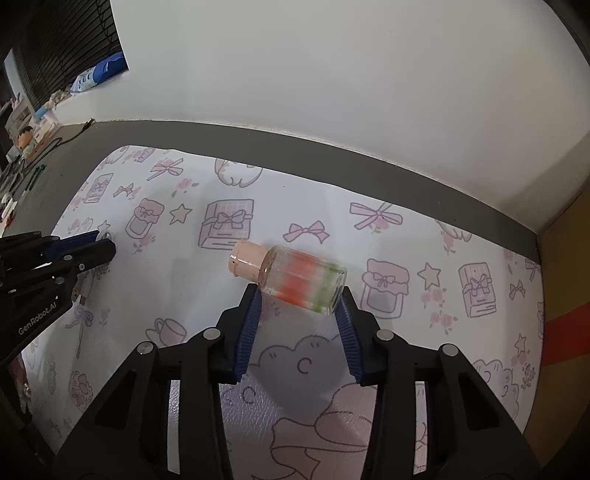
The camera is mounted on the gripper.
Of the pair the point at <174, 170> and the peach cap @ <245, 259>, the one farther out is the point at <174, 170>.
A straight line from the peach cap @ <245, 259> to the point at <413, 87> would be 15.7 centimeters long.
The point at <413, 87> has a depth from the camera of 11.5 centimeters.
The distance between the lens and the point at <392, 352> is 6.4 centimeters.
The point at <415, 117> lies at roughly 13.4 centimeters from the camera.
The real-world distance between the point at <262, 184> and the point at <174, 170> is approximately 8.8 centimeters.
